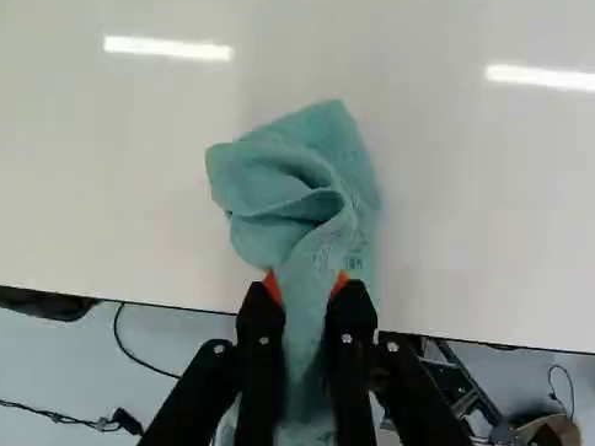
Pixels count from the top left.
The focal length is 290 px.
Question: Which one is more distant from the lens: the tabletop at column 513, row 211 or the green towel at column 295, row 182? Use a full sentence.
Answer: Comparing the green towel at column 295, row 182 and the tabletop at column 513, row 211, the more distant object is the tabletop.

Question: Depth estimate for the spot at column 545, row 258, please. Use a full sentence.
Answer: The spot at column 545, row 258 has a depth from the camera of 23.8cm.

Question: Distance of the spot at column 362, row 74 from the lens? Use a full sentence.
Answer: The camera sees the spot at column 362, row 74 at a depth of 24.3cm.

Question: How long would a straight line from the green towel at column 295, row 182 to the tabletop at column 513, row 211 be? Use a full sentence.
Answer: The Euclidean distance from the green towel at column 295, row 182 to the tabletop at column 513, row 211 measures 19.3cm.

